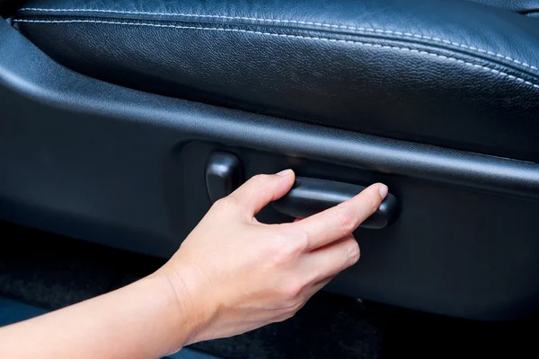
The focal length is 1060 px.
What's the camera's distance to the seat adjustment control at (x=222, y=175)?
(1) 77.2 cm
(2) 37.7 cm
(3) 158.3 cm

(1)

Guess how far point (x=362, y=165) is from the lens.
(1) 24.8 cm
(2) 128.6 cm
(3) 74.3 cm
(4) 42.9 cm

(3)

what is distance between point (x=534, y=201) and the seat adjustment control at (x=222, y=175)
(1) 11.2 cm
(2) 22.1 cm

(2)

